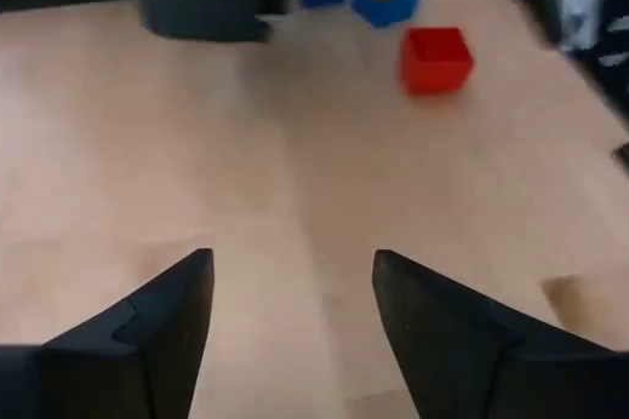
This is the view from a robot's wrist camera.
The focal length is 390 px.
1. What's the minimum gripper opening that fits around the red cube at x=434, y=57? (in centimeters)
To fit around the red cube at x=434, y=57, the fingers should spread 4 centimeters.
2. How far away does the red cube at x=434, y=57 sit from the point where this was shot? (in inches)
Relative to the camera, the red cube at x=434, y=57 sits at a depth of 8 inches.
